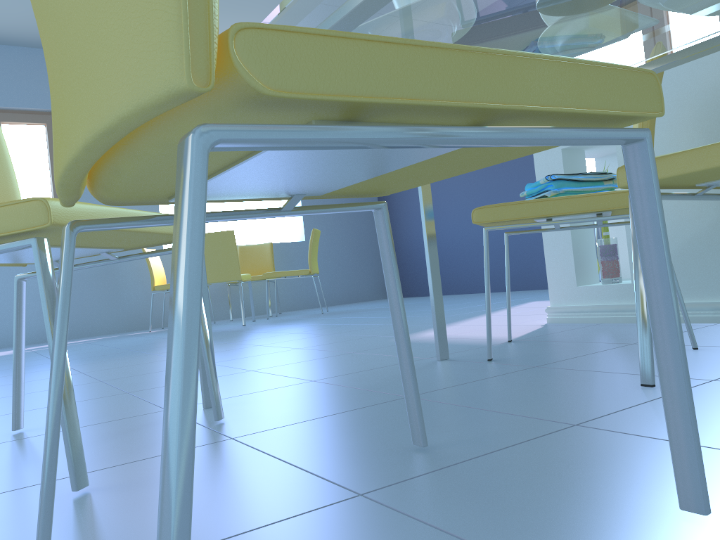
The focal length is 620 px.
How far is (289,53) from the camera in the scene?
33cm

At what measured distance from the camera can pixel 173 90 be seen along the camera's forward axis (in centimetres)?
31

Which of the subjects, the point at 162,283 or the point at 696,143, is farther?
the point at 162,283

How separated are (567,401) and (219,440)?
1.85ft

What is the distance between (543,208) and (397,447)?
0.83 meters

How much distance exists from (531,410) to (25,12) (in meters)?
5.10

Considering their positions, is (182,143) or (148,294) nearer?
(182,143)

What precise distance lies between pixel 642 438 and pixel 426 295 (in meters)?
5.72

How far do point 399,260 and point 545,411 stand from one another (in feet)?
19.3

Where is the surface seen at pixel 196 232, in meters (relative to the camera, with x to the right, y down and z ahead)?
(-0.08, -0.02, 0.30)

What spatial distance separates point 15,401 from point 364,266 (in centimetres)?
574

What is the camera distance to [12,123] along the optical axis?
17.2 feet

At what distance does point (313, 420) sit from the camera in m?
1.07

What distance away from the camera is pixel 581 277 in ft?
7.30

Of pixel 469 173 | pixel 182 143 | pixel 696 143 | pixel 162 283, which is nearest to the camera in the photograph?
pixel 182 143

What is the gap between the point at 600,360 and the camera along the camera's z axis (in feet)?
4.50

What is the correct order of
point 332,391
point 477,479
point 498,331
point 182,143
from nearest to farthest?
point 182,143, point 477,479, point 332,391, point 498,331

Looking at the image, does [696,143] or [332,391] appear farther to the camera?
[696,143]

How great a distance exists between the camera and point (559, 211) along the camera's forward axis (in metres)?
1.46

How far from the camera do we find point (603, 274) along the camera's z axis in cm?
212

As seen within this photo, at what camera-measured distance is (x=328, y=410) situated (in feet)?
3.76

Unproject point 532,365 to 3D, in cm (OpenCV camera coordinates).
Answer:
(39, 21, 139)

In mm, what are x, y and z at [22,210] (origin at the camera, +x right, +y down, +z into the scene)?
(-430, -76, 795)
